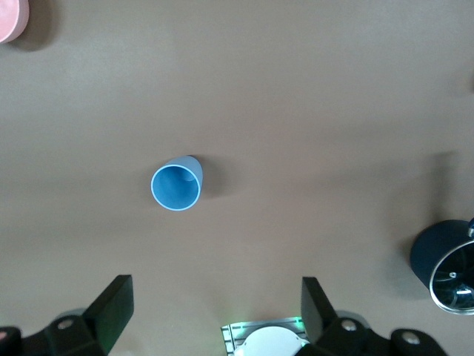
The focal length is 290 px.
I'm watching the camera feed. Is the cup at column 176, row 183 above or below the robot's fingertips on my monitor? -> above
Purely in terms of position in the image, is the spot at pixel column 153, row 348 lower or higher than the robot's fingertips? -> lower
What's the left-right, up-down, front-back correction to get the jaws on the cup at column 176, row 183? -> 3.9 inches to the left, 0.4 inches up, 14.4 inches forward
